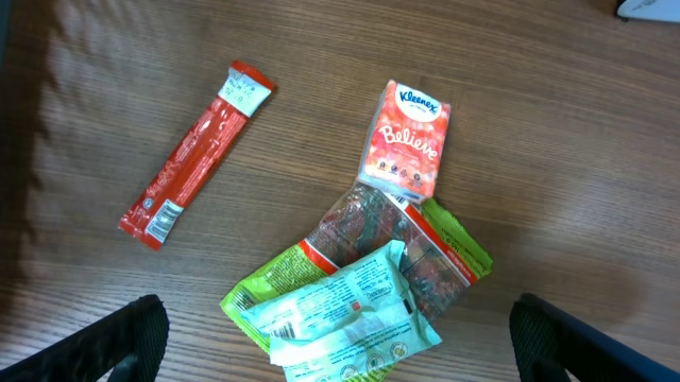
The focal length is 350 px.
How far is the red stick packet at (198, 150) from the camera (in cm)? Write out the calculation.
Actual size ≈ 15.2 cm
Opposite edges: (137, 237), (257, 70)
Size in the image = √((257 − 137)² + (237 − 70)²) = 206 px
Distance = focal length × actual size / size in the image = 350 × 15.2 / 206 = 25.8 cm
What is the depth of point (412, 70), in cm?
27.0
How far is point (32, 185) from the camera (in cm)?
24.6
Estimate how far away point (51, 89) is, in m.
0.240
